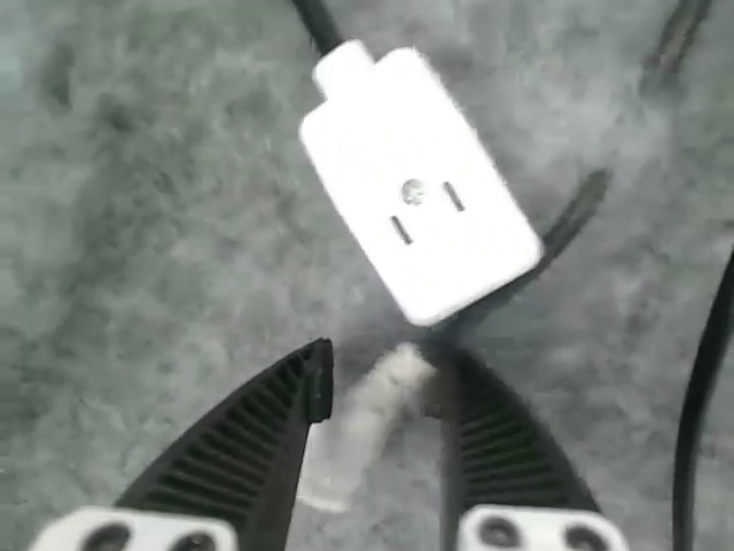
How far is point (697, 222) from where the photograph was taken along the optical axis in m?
0.119

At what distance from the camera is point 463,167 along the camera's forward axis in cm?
9.8

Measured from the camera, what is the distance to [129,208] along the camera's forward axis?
0.411ft

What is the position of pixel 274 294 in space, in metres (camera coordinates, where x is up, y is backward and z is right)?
(-0.004, -0.127, -0.025)

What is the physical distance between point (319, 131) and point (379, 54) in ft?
0.093

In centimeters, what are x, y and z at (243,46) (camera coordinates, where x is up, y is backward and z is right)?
(5.2, -11.8, -3.0)

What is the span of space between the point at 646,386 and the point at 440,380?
0.161ft

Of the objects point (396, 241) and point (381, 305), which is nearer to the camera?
point (396, 241)

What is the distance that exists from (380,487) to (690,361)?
8.2 cm

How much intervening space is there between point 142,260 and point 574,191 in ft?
0.341

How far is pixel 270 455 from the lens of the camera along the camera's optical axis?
92 millimetres

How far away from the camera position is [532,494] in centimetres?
8.3

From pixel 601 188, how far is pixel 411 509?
9.2 centimetres

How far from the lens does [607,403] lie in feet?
0.414

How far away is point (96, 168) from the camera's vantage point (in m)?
0.124

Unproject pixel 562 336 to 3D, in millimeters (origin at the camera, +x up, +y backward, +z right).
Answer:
(-15, -124, 44)

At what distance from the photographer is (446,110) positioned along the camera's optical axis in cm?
9.8

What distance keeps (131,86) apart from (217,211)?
3.4 centimetres

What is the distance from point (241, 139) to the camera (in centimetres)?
12.1

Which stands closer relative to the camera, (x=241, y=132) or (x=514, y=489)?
(x=514, y=489)
